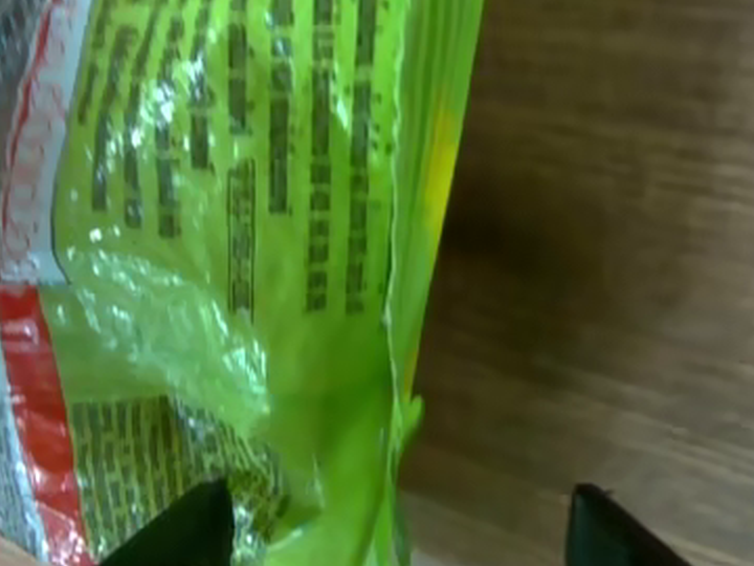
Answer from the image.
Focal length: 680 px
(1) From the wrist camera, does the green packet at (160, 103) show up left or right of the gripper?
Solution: Left.
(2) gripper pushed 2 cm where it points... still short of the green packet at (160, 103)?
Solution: No.
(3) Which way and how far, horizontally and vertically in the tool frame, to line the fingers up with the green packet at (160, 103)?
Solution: Left 2.8 cm; up 5.5 cm.
